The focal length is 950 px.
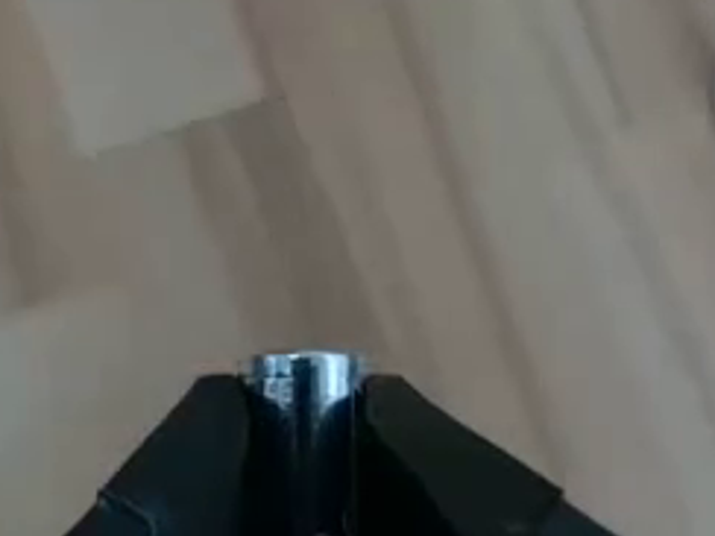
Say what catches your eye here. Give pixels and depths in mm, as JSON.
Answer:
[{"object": "battery", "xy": [300, 373], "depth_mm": 92}]

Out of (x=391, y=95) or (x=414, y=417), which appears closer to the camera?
(x=414, y=417)

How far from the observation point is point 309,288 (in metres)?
0.19

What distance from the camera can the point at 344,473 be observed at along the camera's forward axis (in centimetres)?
9.4

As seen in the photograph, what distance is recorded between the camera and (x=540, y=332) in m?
0.20

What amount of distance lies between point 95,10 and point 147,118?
1.03 inches

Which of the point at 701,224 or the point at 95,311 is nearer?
the point at 95,311

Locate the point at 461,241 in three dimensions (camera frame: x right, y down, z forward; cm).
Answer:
(2.0, -0.5, 20.3)

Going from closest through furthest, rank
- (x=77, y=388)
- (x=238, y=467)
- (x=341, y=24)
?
(x=238, y=467) → (x=77, y=388) → (x=341, y=24)

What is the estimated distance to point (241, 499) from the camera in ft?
0.26

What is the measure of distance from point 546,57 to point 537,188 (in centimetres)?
2.9

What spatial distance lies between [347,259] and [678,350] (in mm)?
71

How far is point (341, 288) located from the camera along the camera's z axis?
19.6cm

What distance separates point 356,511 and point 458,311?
0.11m

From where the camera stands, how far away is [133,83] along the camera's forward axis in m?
0.19

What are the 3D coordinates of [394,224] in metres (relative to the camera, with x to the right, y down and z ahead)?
(0.007, -0.009, 0.200)

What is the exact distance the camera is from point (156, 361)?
185 mm

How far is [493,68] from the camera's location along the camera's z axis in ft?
0.69
